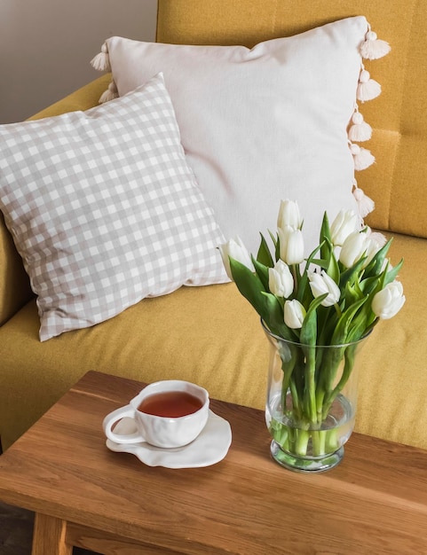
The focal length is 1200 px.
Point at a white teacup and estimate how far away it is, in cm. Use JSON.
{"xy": [164, 416], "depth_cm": 151.0}
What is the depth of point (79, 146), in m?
1.928
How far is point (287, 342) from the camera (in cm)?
144.4
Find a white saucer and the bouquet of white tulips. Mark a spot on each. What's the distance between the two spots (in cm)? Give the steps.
White saucer: pixel (179, 455), depth: about 151.4 cm
Bouquet of white tulips: pixel (317, 298), depth: about 138.7 cm
Offset across the image: about 25.7 cm
Depth offset = 151.4 - 138.7 = 12.7 cm
Straight-line distance = sqrt(offset across the image^2 + depth offset^2) = sqrt(25.7^2 + 12.7^2) = 28.7 cm
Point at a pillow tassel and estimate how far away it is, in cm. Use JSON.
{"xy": [367, 87], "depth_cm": 213.6}
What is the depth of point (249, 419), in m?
1.608
